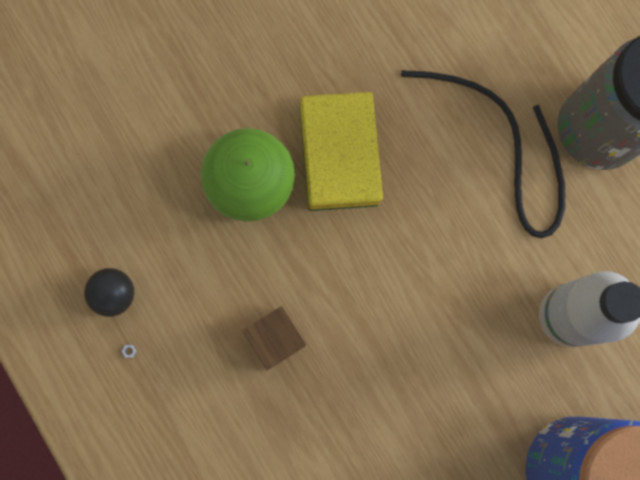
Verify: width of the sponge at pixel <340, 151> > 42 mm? Yes
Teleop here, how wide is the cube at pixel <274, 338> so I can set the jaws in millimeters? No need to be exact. Around 38 mm across.
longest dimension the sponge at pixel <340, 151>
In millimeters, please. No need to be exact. 97 mm or so.
